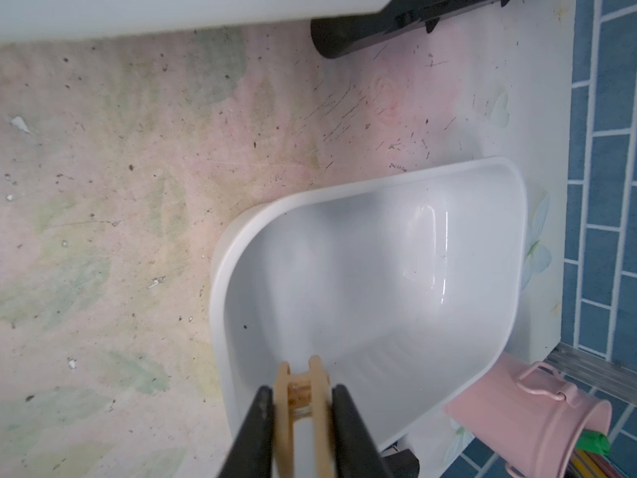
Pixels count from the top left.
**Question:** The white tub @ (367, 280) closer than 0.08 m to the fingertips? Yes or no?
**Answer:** No.

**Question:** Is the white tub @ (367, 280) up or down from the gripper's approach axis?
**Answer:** Down.

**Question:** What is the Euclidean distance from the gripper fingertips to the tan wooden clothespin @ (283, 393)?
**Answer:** 0.5 in.

